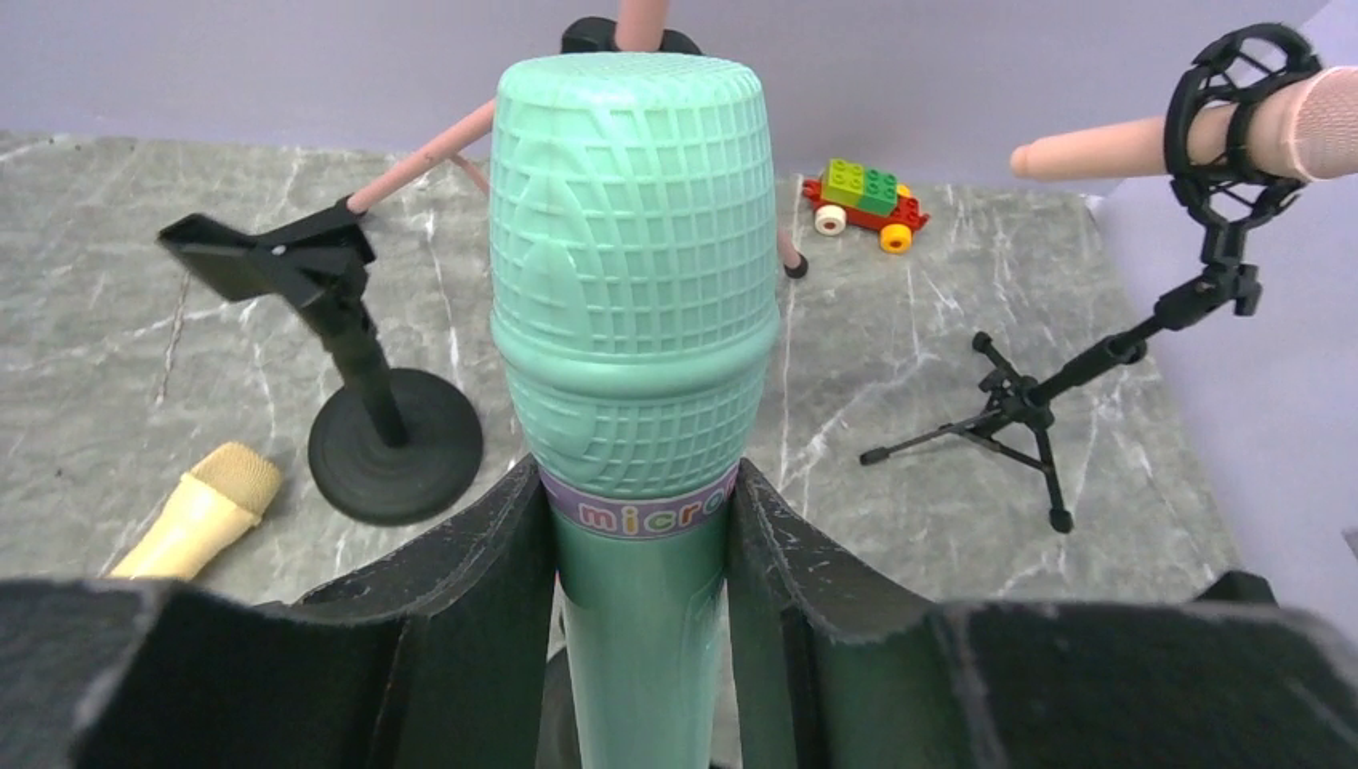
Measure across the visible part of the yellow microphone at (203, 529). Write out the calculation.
True size ≈ 4.1 cm
Endpoints: (166, 501), (228, 547)
Apparent size = √((228 − 166)² + (547 − 501)²) = 77 px
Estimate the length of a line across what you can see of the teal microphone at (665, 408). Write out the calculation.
True size ≈ 3.9 cm
Endpoints: (516, 412), (756, 407)
Apparent size = √((756 − 516)² + (412 − 407)²) = 240 px
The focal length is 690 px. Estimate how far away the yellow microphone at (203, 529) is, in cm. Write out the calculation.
Depth = focal length × true size ÷ apparent size = 690 × 4.1 ÷ 77 = 36.7 cm
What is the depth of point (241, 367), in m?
0.467
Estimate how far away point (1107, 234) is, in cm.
74.9
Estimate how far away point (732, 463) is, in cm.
12.1
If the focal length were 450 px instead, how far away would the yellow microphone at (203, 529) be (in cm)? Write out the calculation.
Depth = focal length × true size ÷ apparent size = 450 × 4.1 ÷ 77 = 24.0 cm
